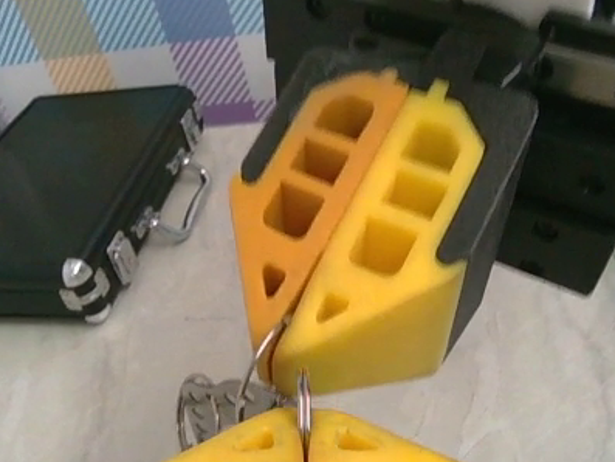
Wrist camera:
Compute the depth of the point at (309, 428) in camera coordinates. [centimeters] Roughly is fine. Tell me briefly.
Along the camera's viewing axis, the point at (309, 428) is 8 centimeters out.
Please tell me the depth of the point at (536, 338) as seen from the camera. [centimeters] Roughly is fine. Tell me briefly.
Looking through the camera, the point at (536, 338) is about 42 centimeters away.
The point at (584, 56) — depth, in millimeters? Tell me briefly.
The estimated depth of the point at (584, 56) from the camera is 136 millimeters.
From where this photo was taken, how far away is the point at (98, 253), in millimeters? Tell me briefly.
The point at (98, 253) has a depth from the camera of 480 millimeters.
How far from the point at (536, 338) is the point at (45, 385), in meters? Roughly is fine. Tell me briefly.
Measured point to point, the point at (45, 385) and the point at (536, 338) are 0.36 meters apart.
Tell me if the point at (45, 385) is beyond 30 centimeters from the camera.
Yep
